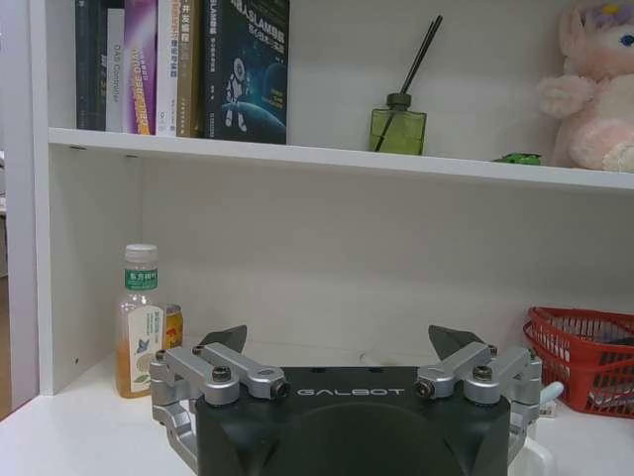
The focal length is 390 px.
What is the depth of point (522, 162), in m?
0.519
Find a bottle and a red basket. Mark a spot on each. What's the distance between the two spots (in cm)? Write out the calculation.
Bottle: pixel (140, 326), depth ≈ 50.5 cm
Red basket: pixel (584, 347), depth ≈ 51.4 cm
Gap across the image ≈ 58.7 cm
Depth gap = 51.4 − 50.5 = 0.9 cm
Distance = √(gap across the image² + depth gap²) = √(58.7² + 0.9²) = 58.7 cm
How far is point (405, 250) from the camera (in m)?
0.705
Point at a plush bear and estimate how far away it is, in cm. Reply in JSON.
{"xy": [592, 96], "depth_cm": 56.8}
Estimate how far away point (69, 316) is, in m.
0.529
